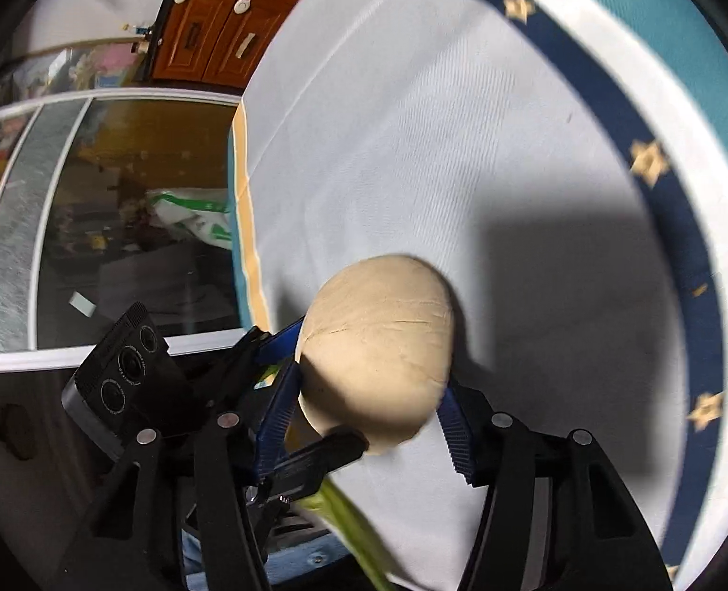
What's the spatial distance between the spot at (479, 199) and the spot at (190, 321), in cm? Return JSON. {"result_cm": 132.2}
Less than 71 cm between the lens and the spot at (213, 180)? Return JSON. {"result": false}
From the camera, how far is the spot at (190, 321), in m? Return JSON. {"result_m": 1.133}
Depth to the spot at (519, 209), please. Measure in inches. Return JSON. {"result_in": 3.8}
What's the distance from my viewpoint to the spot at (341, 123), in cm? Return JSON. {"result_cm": 17.4}
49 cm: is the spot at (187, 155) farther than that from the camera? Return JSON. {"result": true}
